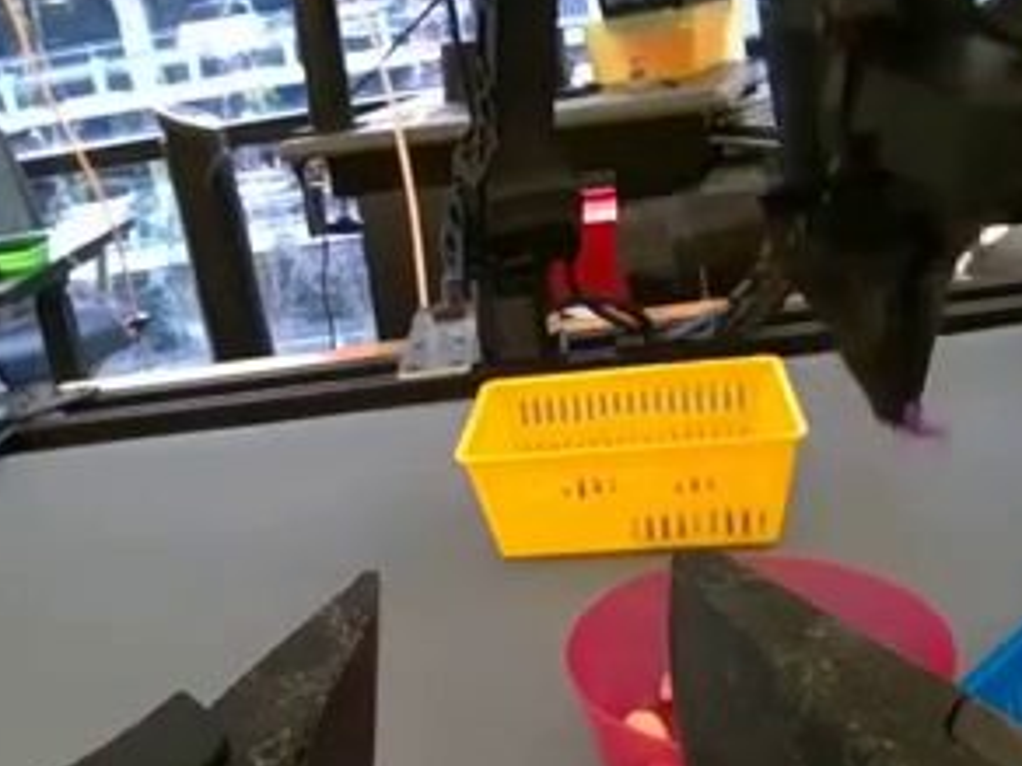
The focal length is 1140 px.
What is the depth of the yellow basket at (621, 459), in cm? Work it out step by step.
Physical span: about 14.4 cm
Opposite edges: (468, 469), (796, 448)
Apparent span = sqrt((796 - 468)^2 + (469 - 448)^2) = 329 px
Depth = focal length * physical span / apparent span = 1140 * 14.4 / 329 = 49.9 cm
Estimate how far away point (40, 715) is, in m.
0.48
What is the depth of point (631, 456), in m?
0.50
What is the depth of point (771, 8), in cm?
39.2
